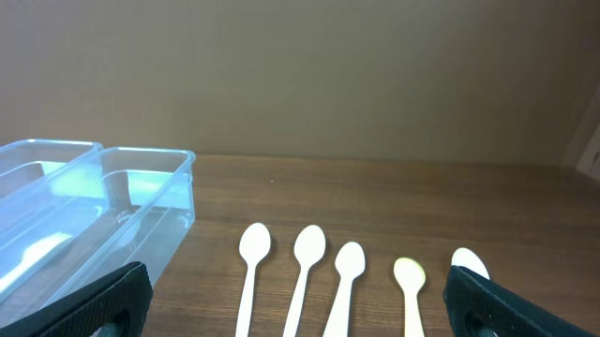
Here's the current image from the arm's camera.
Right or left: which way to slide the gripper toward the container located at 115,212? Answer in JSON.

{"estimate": "left"}

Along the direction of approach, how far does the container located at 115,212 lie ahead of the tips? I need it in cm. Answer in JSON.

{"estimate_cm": 30}

